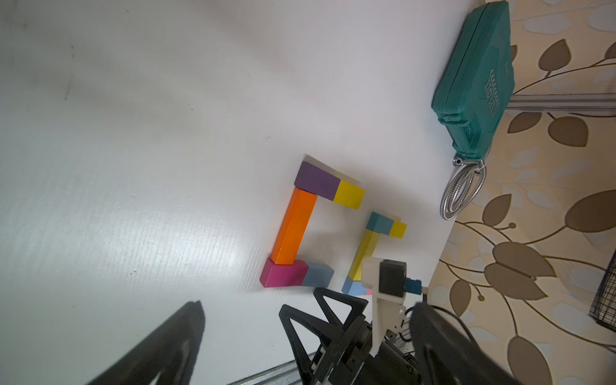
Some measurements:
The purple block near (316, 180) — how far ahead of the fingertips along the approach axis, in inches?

6.9 inches

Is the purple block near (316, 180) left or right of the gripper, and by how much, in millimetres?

Right by 11 millimetres

